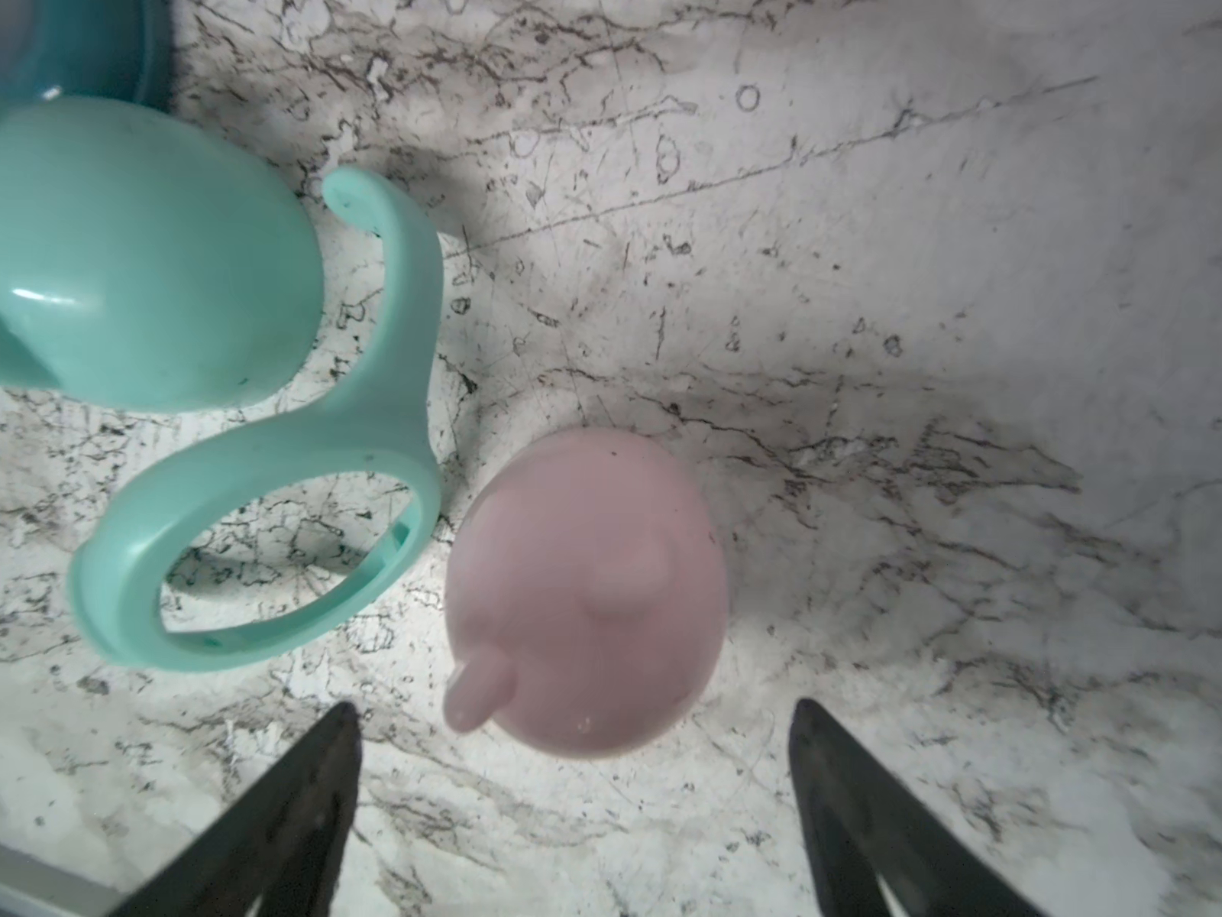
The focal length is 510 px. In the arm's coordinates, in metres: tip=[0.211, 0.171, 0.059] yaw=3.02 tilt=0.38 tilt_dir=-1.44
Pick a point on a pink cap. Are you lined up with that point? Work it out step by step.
Pink cap: pixel (588, 594)
Going straight down, the gripper lands at: (579, 737)
Error right in the image ≈ 0.002 m
Error up in the image ≈ 0.026 m
Image right, in the arm's axes = (cos(yaw), sin(yaw)) = (cos(3.02), sin(3.02)) = (-0.993, 0.121)
Image up, in the arm's axes = (-sin(yaw), cos(yaw)) = (-0.121, -0.993)
Move = error right * image right + error up * image up = 0.002 * (-0.993, 0.121) + 0.026 * (-0.121, -0.993) = (-0.005, -0.026) m
Target = tip + move = (0.211, 0.171) + (-0.005, -0.026) = (0.206, 0.145) m
Length of the move = sqrt((-0.005)^2 + (-0.026)^2) = 0.026 m
Lined up (within 0.02 m)? 0.026 >= 0.02, so no
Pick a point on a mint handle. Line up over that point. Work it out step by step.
Mint handle: pixel (305, 516)
Going straight down, the gripper lands at: (579, 737)
Error right in the image ≈ -0.087 m
Error up in the image ≈ 0.025 m
Image right, in the arm's axes = (cos(yaw), sin(yaw)) = (cos(3.02), sin(3.02)) = (-0.993, 0.121)
Image up, in the arm's axes = (-sin(yaw), cos(yaw)) = (-0.121, -0.993)
Move = error right * image right + error up * image up = -0.087 * (-0.993, 0.121) + 0.025 * (-0.121, -0.993) = (0.083, -0.035) m
Target = tip + move = (0.211, 0.171) + (0.083, -0.035) = (0.294, 0.136) m
Length of the move = sqrt(0.083^2 + (-0.035)^2) = 0.090 m
Lined up before the move (within 0.02 m)? 0.090 >= 0.02, so no
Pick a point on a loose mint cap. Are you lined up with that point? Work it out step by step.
Loose mint cap: pixel (116, 254)
Going straight down, the gripper lands at: (579, 737)
Error right in the image ≈ -0.092 m
Error up in the image ≈ 0.084 m
Image right, in the arm's axes = (cos(yaw), sin(yaw)) = (cos(3.02), sin(3.02)) = (-0.993, 0.121)
Image up, in the arm's axes = (-sin(yaw), cos(yaw)) = (-0.121, -0.993)
Move = error right * image right + error up * image up = -0.092 * (-0.993, 0.121) + 0.084 * (-0.121, -0.993) = (0.081, -0.095) m
Target = tip + move = (0.211, 0.171) + (0.081, -0.095) = (0.292, 0.076) m
Length of the move = sqrt(0.081^2 + (-0.095)^2) = 0.125 m
Lined up (within 0.02 m)? 0.125 >= 0.02, so no
